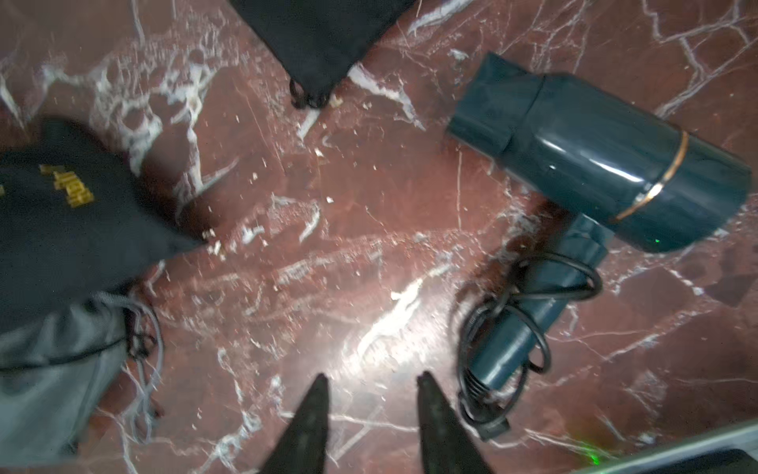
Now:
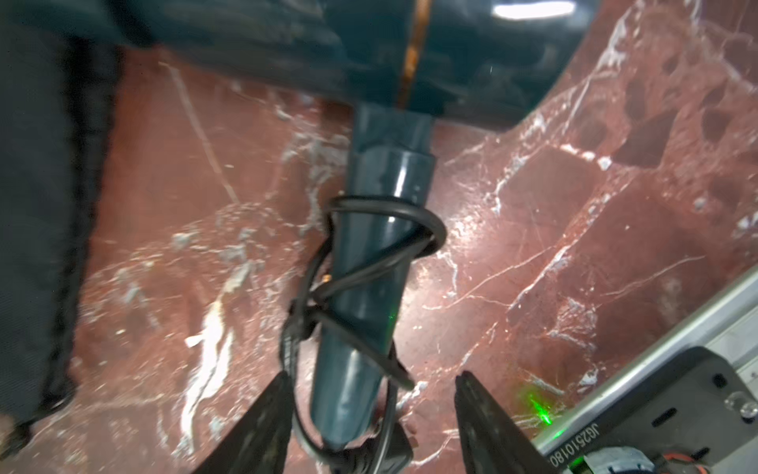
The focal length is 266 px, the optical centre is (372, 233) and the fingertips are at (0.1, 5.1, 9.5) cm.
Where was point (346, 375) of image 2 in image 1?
[513, 345]
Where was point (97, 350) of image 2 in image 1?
[339, 278]
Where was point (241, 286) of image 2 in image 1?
[439, 276]
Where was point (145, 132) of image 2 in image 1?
[430, 177]
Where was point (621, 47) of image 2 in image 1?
[726, 228]
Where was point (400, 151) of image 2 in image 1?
[594, 242]
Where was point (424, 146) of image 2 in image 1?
[605, 244]
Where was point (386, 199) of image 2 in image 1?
[579, 262]
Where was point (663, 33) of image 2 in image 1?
[756, 229]
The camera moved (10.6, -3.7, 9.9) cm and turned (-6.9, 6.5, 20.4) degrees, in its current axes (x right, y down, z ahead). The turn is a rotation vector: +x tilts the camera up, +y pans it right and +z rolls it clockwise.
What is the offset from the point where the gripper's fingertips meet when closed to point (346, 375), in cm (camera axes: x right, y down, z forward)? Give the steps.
Same point in image 1: (513, 345)
Lens distortion: small
With the camera's turn undone = (513, 345) rotated by (6.9, -6.5, -20.4) degrees = (495, 259)
Parallax in x = 495 − 346 = 149 px
Pixels from centre = 495 − 372 = 123 px
Depth = (focal length × move right − pixels from centre × move ahead) / parallax = (266 × 10.6 − 123 × 9.9) / 149 = (2819.6 − 1217.7) / 149 = 1601.9 / 149 = 10.8 cm
Right of the camera ≈ -1.0 cm
Down from the camera ≈ 5.3 cm
Offset = (right, down, depth) − fingertips = (-1.0, 5.3, 10.8) − (0.1, 5.1, 9.5) = (-1.1, 0.2, 1.3) cm
Between the fingers? maybe
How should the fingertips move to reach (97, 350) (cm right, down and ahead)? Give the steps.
Same point in image 1: (339, 278)
Lens distortion: small
With the camera's turn undone = (339, 278) rotated by (6.9, -6.5, -20.4) degrees = (321, 261)
Parallax in x = 321 − 97 = 224 px
Pixels from centre = 321 − 372 = -51 px
Depth = (focal length × move right − pixels from centre × move ahead) / parallax = (266 × 10.6 − (-51) × 9.9) / 224 = (2819.6 − (-504.9)) / 224 = 3324.5 / 224 = 14.8 cm
Right of the camera ≈ -15.3 cm
Down from the camera ≈ 6.1 cm
Offset = (right, down, depth) − fingertips = (-15.3, 6.1, 14.8) − (0.1, 5.1, 9.5) = (-15.4, 1.0, 5.3) cm
Between the fingers? no
